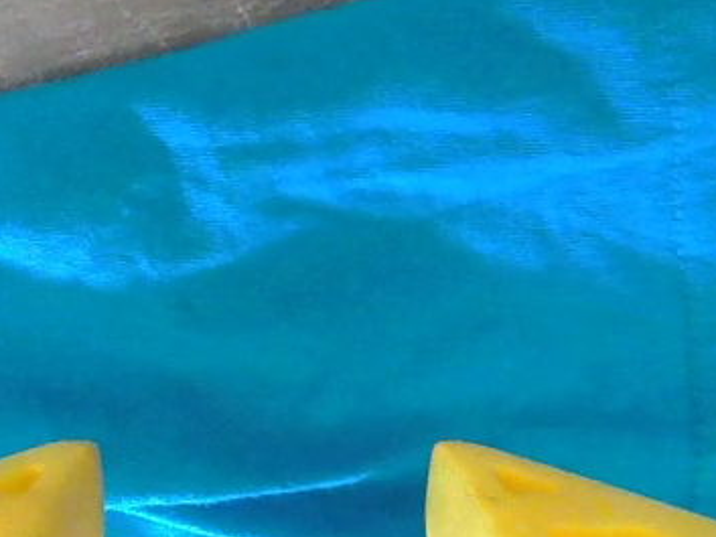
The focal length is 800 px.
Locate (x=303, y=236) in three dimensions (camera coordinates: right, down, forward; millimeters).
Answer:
(-9, -6, 134)

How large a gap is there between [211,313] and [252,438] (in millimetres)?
26

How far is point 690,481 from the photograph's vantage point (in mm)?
160

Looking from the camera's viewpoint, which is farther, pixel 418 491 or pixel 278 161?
pixel 418 491

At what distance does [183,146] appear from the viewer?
0.409 ft

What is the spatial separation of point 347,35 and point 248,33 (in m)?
0.016

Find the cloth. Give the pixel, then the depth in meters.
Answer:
(319, 232), 0.134 meters

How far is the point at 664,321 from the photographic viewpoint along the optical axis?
145 millimetres

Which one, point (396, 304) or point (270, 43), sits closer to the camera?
point (270, 43)

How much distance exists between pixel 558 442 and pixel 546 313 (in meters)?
0.028

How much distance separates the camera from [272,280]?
137 mm

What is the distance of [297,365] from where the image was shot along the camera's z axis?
14.5 cm

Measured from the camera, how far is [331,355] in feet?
0.475

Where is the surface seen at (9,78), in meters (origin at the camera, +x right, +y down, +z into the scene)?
(-0.059, -0.032, 0.125)

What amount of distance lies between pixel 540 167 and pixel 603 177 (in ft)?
0.036

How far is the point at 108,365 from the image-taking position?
0.469 ft

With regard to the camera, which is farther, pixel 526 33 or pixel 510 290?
pixel 510 290

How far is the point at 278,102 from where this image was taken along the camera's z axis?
12.1cm
